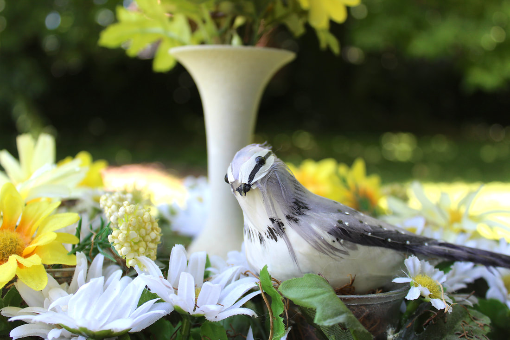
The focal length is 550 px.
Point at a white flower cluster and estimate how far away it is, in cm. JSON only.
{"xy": [198, 290], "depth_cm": 32.1}
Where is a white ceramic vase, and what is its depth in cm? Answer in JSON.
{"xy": [228, 125], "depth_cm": 40.3}
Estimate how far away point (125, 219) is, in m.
0.300
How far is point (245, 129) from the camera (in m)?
0.408
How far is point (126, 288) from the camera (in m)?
0.293
